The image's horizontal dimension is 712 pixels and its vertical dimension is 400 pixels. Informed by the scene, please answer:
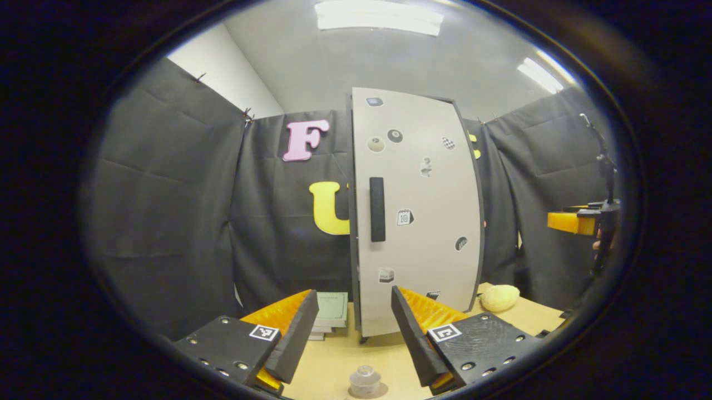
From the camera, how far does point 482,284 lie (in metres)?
0.813

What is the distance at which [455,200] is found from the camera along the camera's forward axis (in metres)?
0.473

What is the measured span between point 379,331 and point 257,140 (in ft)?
4.528

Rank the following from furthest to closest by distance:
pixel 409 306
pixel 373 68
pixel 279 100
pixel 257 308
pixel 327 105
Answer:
1. pixel 327 105
2. pixel 279 100
3. pixel 373 68
4. pixel 257 308
5. pixel 409 306

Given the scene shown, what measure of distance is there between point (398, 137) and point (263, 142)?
0.979 meters

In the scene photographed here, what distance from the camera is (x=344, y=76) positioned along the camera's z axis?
177.0 cm

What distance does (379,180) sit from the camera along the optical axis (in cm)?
45.4

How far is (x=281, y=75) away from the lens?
1590 mm

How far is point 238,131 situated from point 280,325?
1.374 meters

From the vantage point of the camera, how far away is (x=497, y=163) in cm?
112.4

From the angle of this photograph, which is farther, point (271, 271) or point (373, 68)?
point (373, 68)

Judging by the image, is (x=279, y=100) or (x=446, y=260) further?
(x=279, y=100)

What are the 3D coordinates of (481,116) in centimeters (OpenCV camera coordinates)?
(234.9, -178.5, 229.1)

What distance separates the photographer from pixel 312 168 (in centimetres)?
103.1

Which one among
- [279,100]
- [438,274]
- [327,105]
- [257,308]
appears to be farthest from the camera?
[327,105]

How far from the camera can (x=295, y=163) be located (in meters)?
1.033

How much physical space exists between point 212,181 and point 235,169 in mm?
221

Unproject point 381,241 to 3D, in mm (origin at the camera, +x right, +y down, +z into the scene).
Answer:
(66, 113, 433)

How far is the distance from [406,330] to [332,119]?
51.03 inches

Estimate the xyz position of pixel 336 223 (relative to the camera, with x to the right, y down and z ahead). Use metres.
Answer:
(-0.097, 0.133, 0.947)

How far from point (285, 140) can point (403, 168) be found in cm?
91.6

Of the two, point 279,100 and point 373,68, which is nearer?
point 373,68

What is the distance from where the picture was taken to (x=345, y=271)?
0.927 meters
